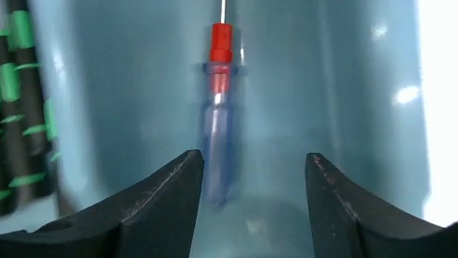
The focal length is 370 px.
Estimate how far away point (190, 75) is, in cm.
20.3
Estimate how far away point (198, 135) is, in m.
0.21
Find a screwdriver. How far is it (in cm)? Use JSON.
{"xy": [219, 69], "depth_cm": 19.9}
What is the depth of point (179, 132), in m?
0.20
